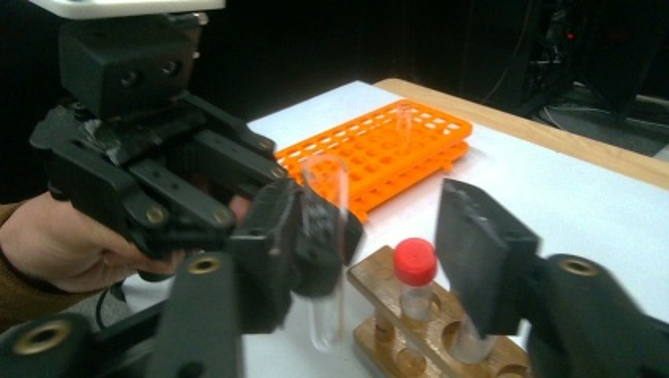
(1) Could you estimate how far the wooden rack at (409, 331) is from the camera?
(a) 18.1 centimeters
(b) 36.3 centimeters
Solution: (a)
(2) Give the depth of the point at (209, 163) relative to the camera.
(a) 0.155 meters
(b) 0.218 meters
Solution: (a)
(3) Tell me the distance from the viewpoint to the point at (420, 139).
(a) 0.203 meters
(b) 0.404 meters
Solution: (b)
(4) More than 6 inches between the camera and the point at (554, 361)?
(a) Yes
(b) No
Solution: (b)
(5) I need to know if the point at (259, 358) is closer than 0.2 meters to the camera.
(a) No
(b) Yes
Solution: (a)
